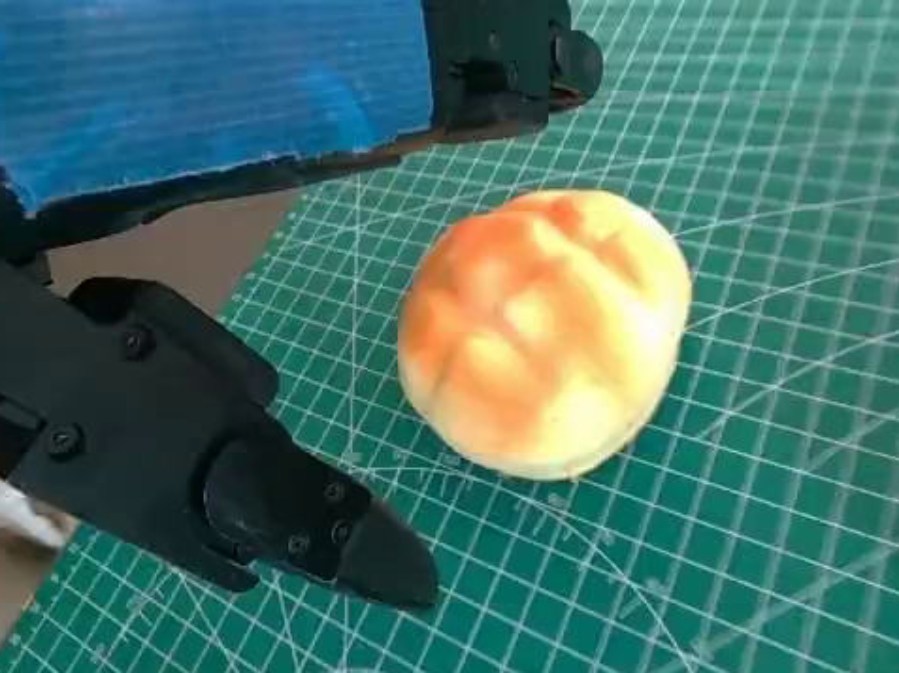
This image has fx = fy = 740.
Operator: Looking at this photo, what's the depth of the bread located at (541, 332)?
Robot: 17 centimetres
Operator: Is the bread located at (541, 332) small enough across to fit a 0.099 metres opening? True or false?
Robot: true
